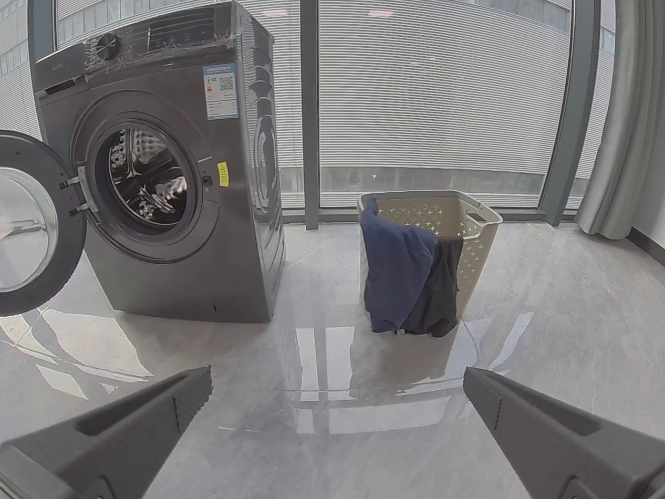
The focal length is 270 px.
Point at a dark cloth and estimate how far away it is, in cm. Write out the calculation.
Pixel: (398, 251)
Edges: (368, 265), (432, 262)
Size in the image = sqrt((432 - 368)**2 + (265 - 262)**2) = 64 px
Real size ~ 14.5 cm
Distance from the camera = focal length * real size / size in the image = 270 * 14.5 / 64 = 61.2 cm
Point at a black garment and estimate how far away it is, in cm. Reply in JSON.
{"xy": [433, 316], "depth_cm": 67.6}
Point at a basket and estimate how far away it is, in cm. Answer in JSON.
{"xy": [447, 212], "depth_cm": 88.3}
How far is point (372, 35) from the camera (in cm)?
107.4
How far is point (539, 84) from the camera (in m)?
1.164
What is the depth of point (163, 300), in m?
0.758
